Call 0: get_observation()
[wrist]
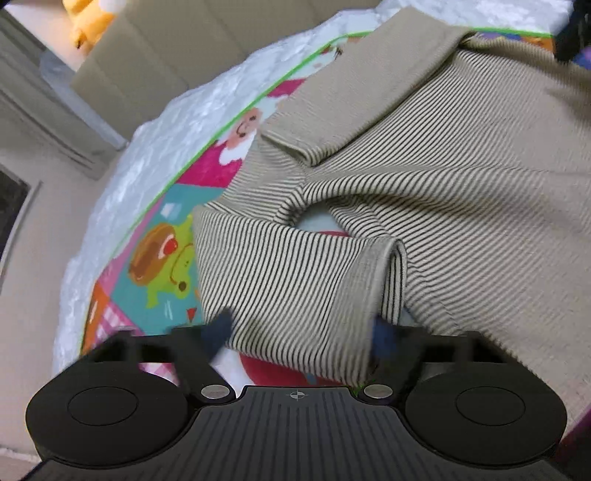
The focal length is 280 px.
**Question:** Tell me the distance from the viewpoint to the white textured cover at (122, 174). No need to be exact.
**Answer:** Around 59 cm.

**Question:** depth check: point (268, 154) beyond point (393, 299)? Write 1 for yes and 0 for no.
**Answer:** 1

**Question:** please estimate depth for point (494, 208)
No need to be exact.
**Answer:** Around 13 cm.

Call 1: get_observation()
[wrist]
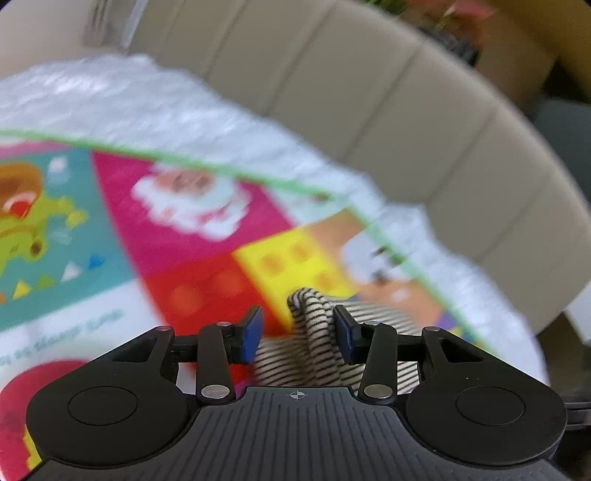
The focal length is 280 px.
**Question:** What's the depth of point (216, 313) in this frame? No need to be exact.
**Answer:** Around 20 cm.

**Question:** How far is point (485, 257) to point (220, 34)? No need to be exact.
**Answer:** Around 79 cm.

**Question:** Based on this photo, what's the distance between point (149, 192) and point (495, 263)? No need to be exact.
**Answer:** Around 65 cm.

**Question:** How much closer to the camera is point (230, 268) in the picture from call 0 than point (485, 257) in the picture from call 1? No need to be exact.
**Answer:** 32 cm.

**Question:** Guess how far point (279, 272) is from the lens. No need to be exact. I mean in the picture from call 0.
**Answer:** Around 17 cm.

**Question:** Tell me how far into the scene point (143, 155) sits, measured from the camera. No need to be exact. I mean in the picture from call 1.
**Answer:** Around 28 cm.

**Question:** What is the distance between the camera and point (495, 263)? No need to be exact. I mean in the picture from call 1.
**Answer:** Around 50 cm.

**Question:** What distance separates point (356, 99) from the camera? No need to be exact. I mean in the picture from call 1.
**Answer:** Around 47 cm.

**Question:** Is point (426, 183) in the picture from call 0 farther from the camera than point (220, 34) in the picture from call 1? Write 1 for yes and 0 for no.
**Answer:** 0

